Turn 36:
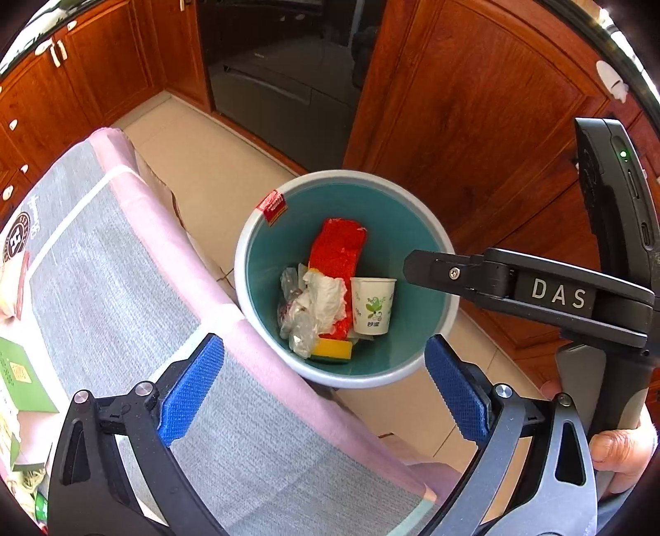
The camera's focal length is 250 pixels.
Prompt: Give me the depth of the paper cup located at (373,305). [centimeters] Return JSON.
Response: {"result_cm": 34.3}

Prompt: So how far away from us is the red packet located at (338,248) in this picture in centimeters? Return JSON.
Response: {"result_cm": 37.5}

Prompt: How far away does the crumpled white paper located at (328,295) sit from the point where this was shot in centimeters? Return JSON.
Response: {"result_cm": 34.9}

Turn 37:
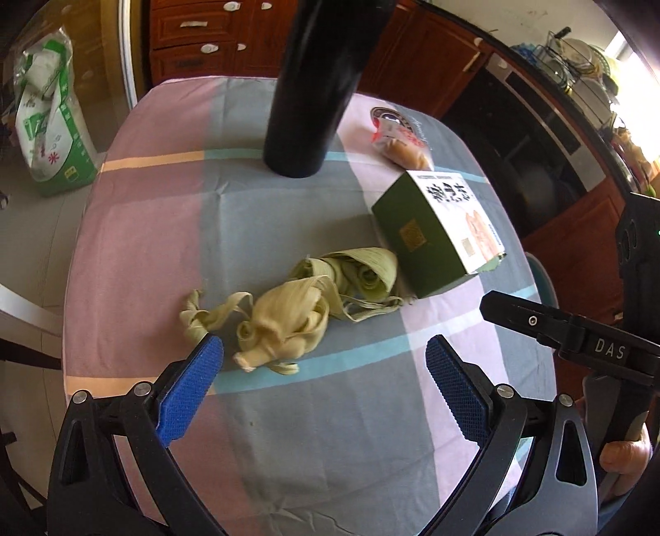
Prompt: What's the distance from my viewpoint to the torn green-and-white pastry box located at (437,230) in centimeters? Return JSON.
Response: {"result_cm": 17.6}

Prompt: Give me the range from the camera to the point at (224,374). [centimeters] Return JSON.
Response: {"result_cm": 15.0}

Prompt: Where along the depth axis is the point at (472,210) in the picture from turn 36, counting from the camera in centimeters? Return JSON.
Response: {"result_cm": 39.6}

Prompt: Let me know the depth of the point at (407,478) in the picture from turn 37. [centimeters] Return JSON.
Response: {"result_cm": 14.9}

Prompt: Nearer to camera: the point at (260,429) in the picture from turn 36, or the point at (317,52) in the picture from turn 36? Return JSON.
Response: {"result": "point at (260,429) in the picture from turn 36"}

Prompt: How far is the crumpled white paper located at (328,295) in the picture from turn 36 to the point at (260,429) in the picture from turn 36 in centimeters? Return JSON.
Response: {"result_cm": 23.2}

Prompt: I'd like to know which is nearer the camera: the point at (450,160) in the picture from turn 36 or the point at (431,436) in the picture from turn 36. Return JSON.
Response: {"result": "point at (450,160) in the picture from turn 36"}

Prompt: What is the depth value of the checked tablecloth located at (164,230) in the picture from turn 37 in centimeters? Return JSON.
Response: {"result_cm": 17.4}

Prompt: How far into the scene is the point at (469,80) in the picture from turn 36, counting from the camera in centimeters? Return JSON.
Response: {"result_cm": 23.2}

